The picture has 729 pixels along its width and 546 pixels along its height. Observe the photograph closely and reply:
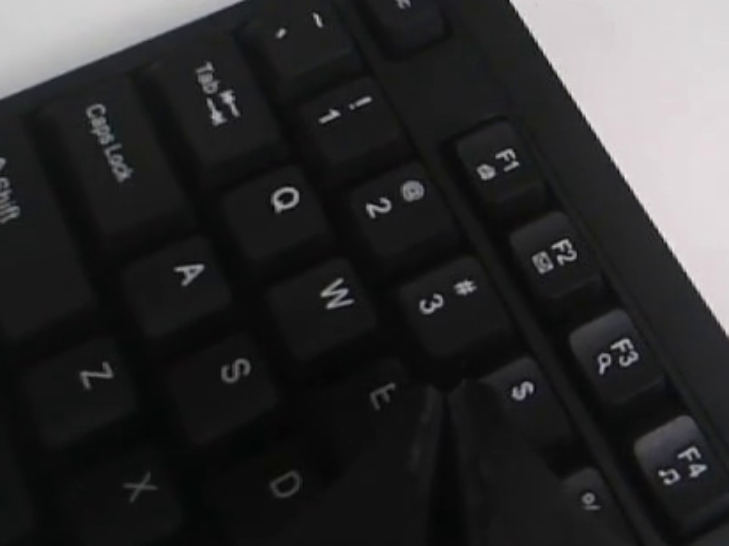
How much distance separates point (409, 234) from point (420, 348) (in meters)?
0.02

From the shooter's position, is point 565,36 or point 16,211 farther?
point 565,36

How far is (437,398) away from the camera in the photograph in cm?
11.0

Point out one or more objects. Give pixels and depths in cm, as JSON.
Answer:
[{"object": "keyboard", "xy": [184, 285], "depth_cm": 14.3}]

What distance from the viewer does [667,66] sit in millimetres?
179

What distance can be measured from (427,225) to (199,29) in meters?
0.06

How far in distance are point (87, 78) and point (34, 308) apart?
0.143ft

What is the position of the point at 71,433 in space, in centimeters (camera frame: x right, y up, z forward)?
(-4.4, -2.4, 13.6)

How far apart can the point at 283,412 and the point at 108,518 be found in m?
0.03

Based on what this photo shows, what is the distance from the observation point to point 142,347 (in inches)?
5.56

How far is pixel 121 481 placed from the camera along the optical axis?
13.4 centimetres

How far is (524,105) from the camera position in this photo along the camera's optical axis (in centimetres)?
15.4

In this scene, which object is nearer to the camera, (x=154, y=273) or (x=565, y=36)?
(x=154, y=273)

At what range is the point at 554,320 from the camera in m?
0.14

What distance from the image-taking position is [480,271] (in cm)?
14.2

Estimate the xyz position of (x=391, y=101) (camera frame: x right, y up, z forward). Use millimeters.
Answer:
(5, 31, 155)

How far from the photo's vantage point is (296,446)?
135 mm

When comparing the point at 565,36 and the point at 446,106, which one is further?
the point at 565,36
